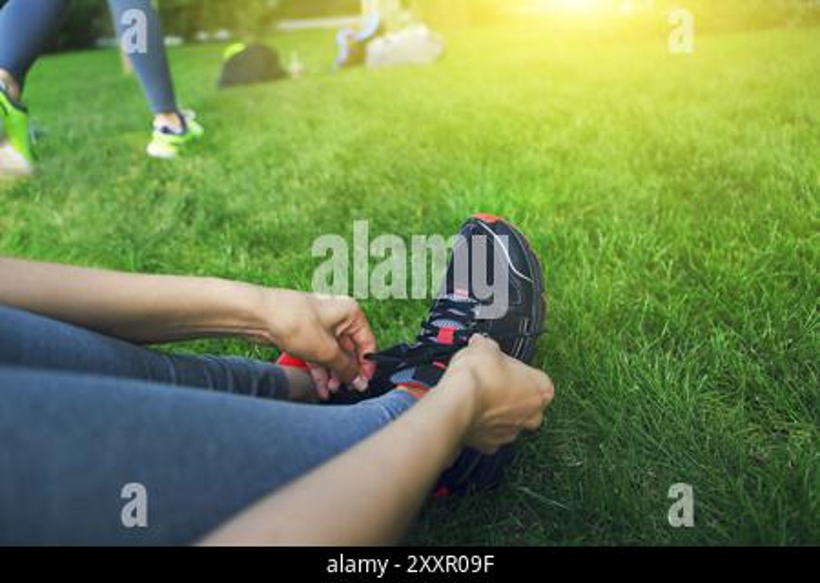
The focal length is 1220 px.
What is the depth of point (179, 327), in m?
2.255
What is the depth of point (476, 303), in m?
2.532
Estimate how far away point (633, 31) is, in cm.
640.4
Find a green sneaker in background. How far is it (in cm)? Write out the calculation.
Position in the image: (174, 137)
Edge pixels: (150, 155), (197, 122)
Size in the image = √((197 − 150)² + (155 − 122)²) = 57 px
Real size ≈ 21.0 cm
Depth = focal length × real size / size in the image = 1220 × 21.0 / 57 = 449.5 cm
